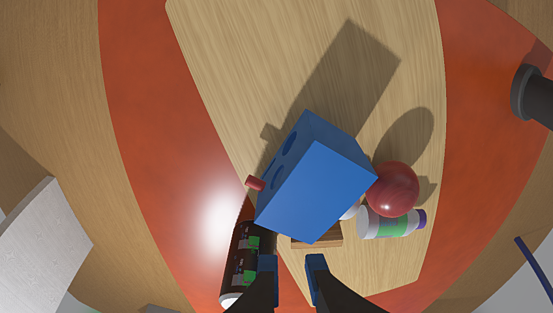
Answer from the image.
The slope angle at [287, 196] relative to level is 0°.
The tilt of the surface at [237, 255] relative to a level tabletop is 90°.
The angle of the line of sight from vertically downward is 30°.
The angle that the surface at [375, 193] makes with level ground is 64°.
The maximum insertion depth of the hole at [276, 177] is 3 mm.
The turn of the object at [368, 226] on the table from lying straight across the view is 2°.
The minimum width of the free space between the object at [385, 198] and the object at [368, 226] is 8 mm.
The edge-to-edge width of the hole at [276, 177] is 26 mm.
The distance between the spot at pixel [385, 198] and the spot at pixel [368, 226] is 60 mm.
